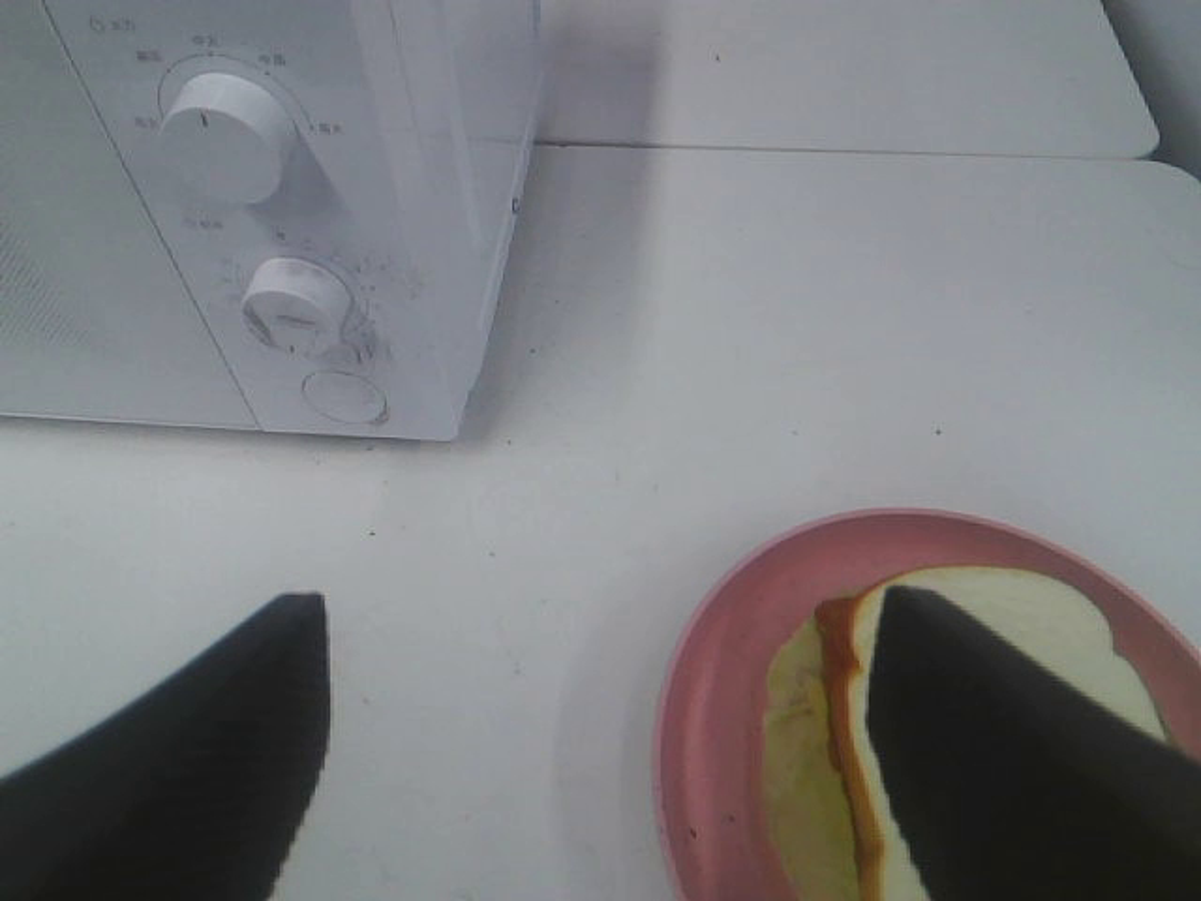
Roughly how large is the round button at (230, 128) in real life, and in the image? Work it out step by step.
Real size ≈ 3.9 cm
Endpoints: (206, 193), (248, 81)
Apparent size = √((248 − 206)² + (193 − 81)²) = 120 px
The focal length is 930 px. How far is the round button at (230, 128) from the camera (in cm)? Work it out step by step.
Depth = focal length × real size ÷ apparent size = 930 × 3.9 ÷ 120 = 30.2 cm
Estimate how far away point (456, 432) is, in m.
0.421
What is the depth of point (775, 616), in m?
0.371
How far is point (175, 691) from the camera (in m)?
0.090
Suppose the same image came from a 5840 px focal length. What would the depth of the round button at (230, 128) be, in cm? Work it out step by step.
Depth = focal length × real size ÷ apparent size = 5840 × 3.9 ÷ 120 = 189.8 cm
